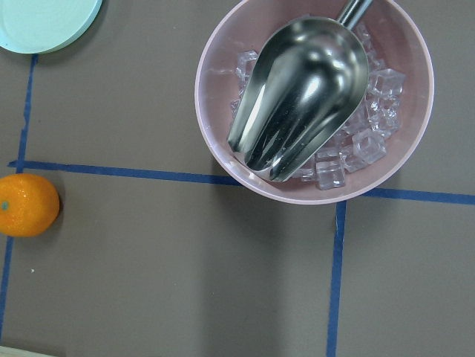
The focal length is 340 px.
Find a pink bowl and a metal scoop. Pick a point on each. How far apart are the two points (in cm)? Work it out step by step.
Pink bowl: pixel (249, 24), depth: about 33.1 cm
Metal scoop: pixel (307, 85), depth: about 30.4 cm
Offset in the image plane: about 8.3 cm
Depth offset = 33.1 - 30.4 = 2.7 cm
Straight-line distance = sqrt(offset in the image plane^2 + depth offset^2) = sqrt(8.3^2 + 2.7^2) = 8.7 cm
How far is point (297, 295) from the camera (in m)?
0.373
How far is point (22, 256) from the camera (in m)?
0.432
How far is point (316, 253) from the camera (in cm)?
37.3
